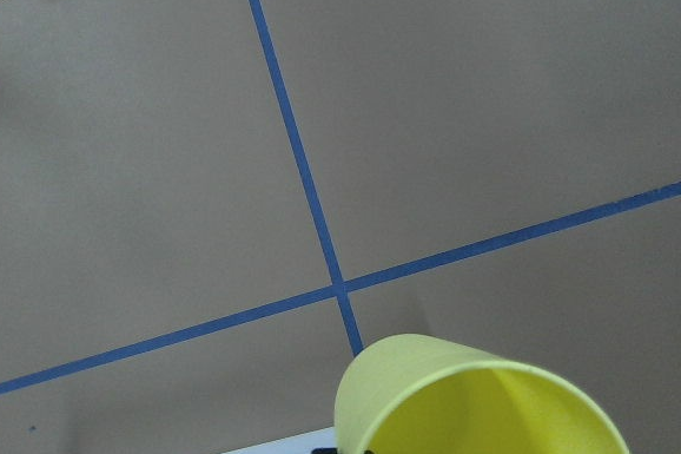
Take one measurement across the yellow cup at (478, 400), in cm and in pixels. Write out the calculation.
Real size: about 9.4 cm
Endpoints: (336, 400), (592, 400)
Apparent size = 592 - 336 = 256 px
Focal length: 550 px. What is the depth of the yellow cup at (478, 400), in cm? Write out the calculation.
Depth = focal length * real size / apparent size = 550 * 9.4 / 256 = 20.2 cm
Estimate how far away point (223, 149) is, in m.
0.51
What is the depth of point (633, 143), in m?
0.44
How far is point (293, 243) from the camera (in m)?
0.48
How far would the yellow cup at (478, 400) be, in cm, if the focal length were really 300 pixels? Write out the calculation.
Depth = focal length * real size / apparent size = 300 * 9.4 / 256 = 11.0 cm
